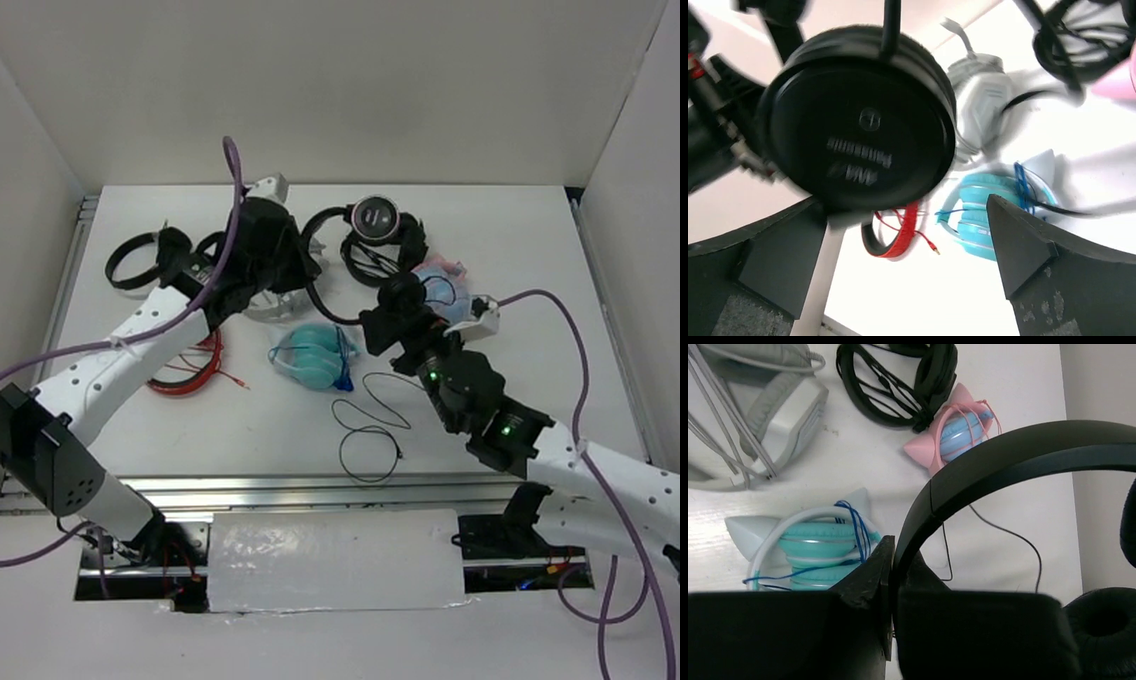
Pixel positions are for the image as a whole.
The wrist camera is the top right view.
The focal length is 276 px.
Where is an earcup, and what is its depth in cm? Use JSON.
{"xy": [859, 119], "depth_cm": 10.1}
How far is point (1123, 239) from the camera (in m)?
0.269
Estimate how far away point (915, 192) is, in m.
0.119
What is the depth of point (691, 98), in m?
0.191
